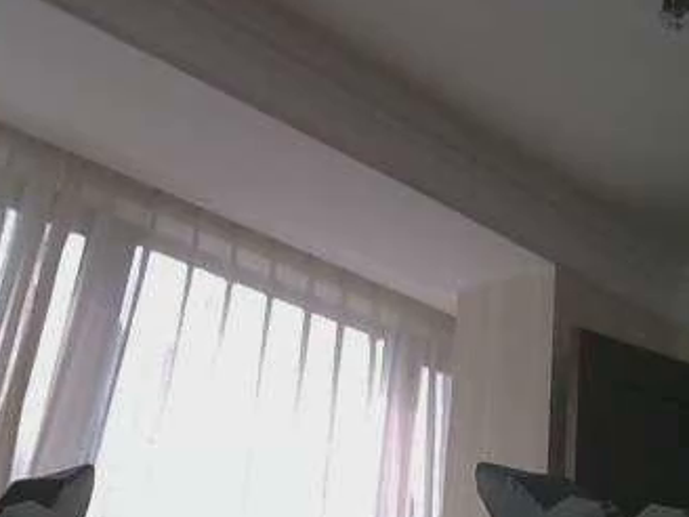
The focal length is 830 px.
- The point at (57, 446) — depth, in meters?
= 2.429
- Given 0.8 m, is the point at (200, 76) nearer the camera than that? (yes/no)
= no
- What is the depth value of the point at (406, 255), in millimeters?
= 2830
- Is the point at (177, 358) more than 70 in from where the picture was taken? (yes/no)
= yes
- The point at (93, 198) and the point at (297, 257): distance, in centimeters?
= 84.6
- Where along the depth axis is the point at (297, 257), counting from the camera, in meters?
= 3.200
